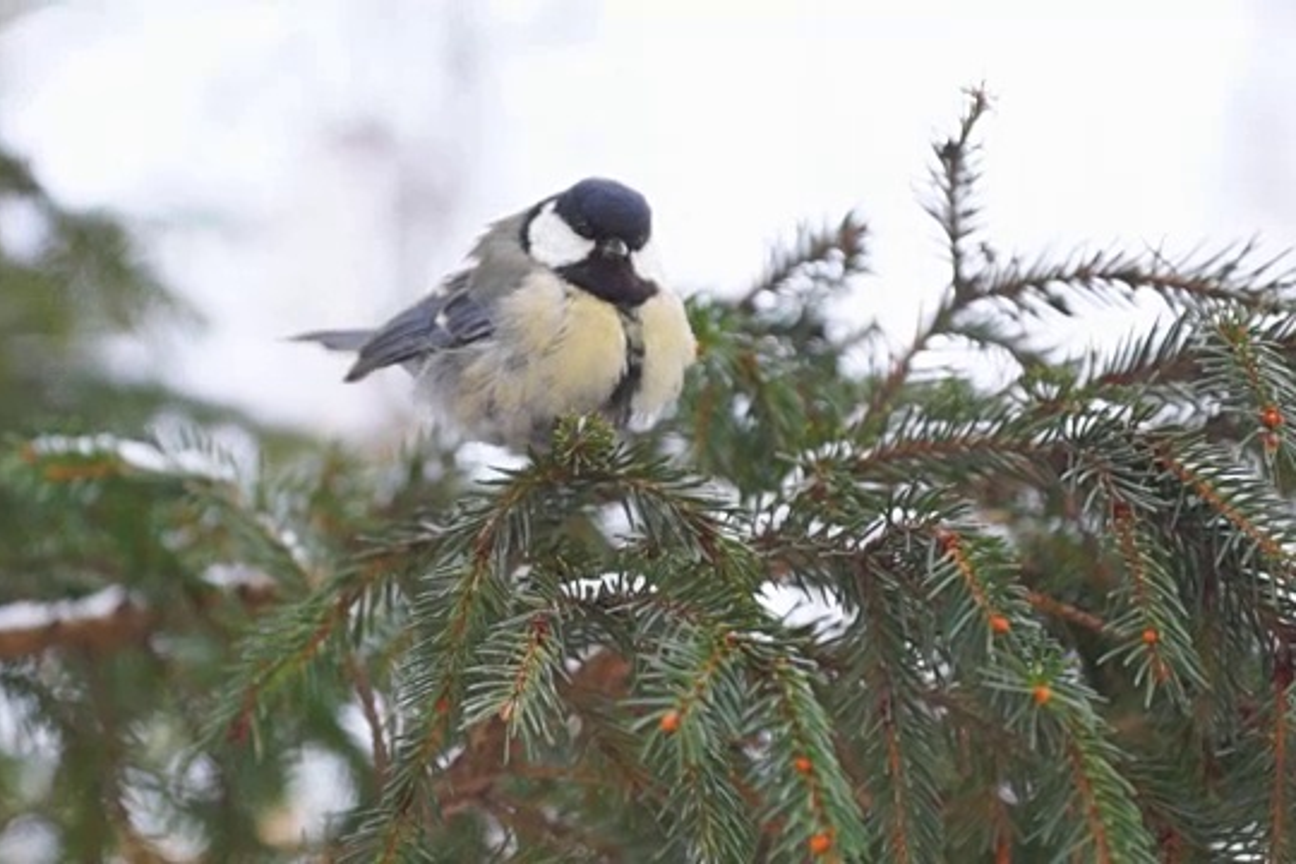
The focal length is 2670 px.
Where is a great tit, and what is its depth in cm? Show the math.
Position in the image: (541, 322)
Edge pixels: (349, 380), (666, 289)
Apparent size = √((666 - 349)² + (380 - 289)²) = 330 px
Actual size ≈ 10.0 cm
Depth = focal length × actual size / apparent size = 2670 × 10.0 / 330 = 80.9 cm
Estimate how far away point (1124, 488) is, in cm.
60.0
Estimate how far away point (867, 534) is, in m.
0.603
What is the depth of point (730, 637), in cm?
57.6
